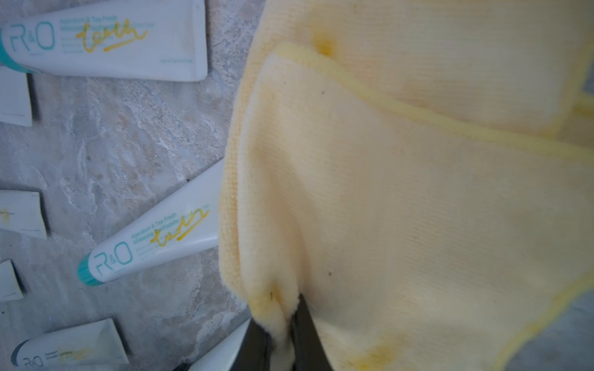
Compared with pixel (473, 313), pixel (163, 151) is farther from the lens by 5 centimeters.
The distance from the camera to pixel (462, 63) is 9 centimeters.
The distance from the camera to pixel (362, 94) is 9 centimeters.
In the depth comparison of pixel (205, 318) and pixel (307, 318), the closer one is pixel (307, 318).
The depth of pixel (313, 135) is 9 centimeters.
